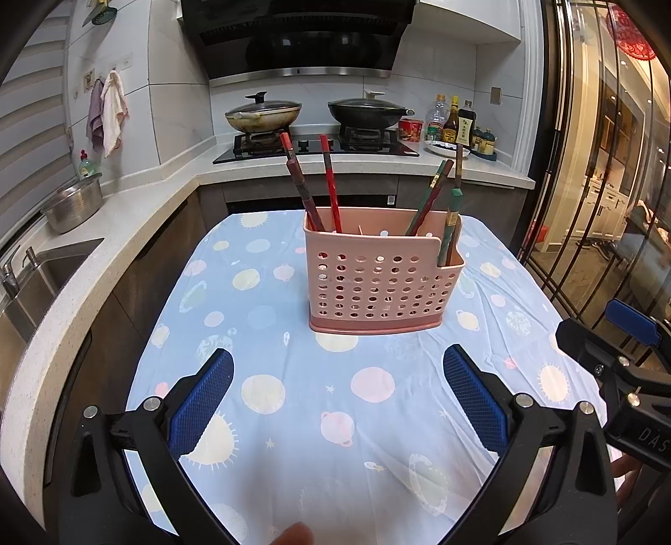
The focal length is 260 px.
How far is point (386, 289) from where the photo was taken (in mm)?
284

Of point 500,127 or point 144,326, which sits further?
point 500,127

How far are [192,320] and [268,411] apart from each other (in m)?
0.180

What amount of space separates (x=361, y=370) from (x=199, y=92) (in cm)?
130.5

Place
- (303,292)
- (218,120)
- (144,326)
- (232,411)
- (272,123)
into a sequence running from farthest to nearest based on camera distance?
(218,120)
(272,123)
(144,326)
(303,292)
(232,411)

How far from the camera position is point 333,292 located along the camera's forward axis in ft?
0.948

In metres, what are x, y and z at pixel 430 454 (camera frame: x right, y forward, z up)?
(0.096, 0.201, -0.185)

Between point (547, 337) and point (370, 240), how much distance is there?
0.348 m

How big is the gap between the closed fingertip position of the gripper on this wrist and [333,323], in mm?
192

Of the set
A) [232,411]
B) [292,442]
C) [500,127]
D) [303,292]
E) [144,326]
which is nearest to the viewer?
[292,442]

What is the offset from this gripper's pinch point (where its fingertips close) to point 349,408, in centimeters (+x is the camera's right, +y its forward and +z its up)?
(1.5, 11.6, -11.0)

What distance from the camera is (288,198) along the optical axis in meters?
0.828

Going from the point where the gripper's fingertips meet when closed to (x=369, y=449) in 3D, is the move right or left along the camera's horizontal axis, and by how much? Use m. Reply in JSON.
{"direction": "right", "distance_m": 0.033}

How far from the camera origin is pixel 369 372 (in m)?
0.283

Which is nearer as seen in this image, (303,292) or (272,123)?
(303,292)

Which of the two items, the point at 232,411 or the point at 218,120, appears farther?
the point at 218,120

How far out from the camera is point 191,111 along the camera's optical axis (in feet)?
2.735

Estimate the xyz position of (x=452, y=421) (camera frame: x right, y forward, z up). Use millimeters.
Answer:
(128, 227, -164)

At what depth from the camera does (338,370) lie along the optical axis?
0.931 ft

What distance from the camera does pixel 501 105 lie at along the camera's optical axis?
34.50 inches

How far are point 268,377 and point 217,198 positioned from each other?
71.3cm

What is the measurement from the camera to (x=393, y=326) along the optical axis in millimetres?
324

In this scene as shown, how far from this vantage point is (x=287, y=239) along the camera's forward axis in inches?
19.40

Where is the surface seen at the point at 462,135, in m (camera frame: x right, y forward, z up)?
(0.593, 0.983, 0.640)

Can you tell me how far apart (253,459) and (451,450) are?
0.663 ft

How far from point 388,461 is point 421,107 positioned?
1.483 metres

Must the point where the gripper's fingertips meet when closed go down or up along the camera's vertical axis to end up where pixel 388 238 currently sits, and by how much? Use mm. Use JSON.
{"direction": "up", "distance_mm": 67}
